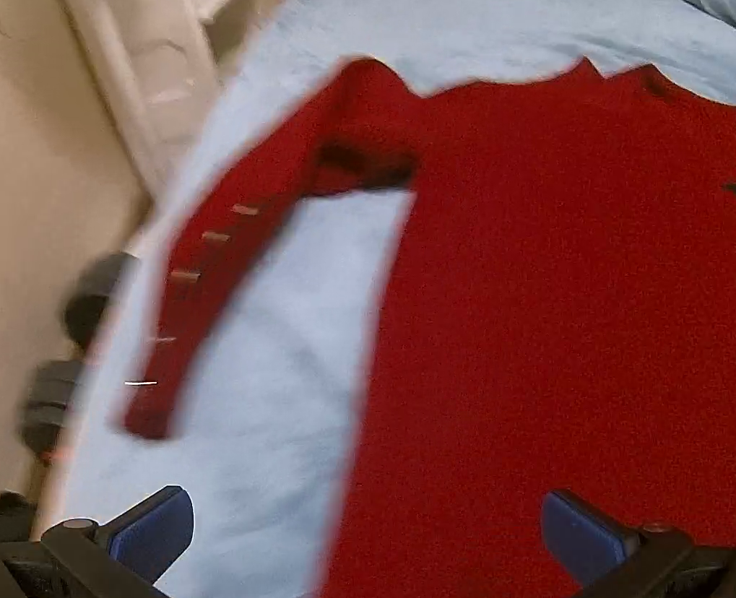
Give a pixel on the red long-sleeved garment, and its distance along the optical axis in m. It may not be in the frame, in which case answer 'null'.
(602, 284), 0.33 metres
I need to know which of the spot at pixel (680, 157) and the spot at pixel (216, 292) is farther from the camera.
spot at pixel (680, 157)
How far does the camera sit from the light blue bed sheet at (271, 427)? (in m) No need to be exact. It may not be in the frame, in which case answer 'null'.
0.30
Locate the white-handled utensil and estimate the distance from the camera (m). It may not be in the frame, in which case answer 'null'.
null
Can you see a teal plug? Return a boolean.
false
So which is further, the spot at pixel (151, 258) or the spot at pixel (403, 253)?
spot at pixel (151, 258)
